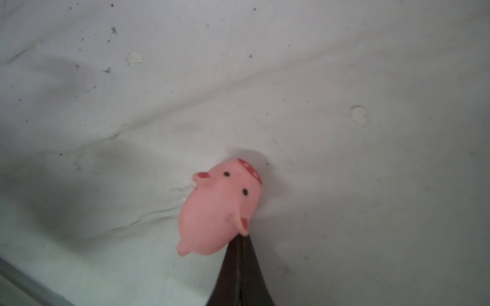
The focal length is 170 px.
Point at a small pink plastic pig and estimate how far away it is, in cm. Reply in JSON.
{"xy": [222, 202], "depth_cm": 7.6}
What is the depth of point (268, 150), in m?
0.09
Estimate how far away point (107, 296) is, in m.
0.12
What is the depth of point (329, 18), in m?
0.09
